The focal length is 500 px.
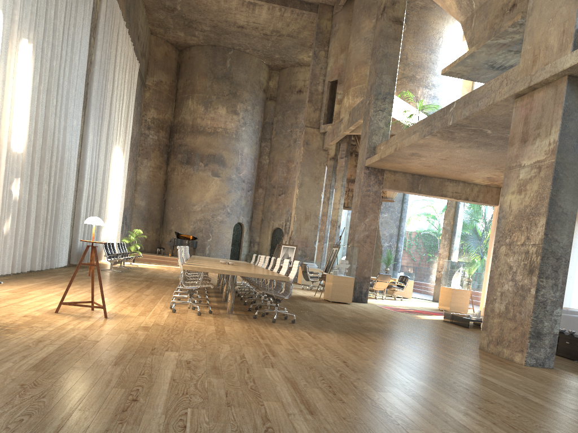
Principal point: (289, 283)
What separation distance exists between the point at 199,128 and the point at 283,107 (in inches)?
196

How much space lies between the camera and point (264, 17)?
22.2 meters

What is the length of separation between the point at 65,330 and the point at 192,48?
24.9 meters

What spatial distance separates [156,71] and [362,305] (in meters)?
19.3

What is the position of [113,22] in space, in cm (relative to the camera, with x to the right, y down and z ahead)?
(-561, -832, 1582)

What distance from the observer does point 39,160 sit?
10543mm

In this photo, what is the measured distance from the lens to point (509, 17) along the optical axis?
1093 centimetres

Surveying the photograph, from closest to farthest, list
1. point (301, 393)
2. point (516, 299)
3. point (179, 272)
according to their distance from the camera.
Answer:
point (301, 393) → point (516, 299) → point (179, 272)

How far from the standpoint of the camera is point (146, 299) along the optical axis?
887 cm

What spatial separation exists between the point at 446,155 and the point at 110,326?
887 cm

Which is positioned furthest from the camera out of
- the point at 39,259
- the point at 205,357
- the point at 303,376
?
the point at 39,259

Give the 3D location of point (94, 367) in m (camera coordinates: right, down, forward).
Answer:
(-1.56, 0.68, 3.97)

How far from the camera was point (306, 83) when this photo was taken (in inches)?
1068

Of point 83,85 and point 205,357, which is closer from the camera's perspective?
point 205,357

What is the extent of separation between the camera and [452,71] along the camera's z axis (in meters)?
12.4

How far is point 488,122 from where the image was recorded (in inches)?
345

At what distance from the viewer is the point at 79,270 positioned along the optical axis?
1364cm

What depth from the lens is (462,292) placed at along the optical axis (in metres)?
14.8

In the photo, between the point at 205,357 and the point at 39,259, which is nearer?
the point at 205,357

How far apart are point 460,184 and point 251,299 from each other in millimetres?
8020

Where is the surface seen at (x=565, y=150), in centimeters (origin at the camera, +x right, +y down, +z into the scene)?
(363, -174, 651)

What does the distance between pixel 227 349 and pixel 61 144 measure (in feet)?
30.2

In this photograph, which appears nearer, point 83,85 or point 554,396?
point 554,396
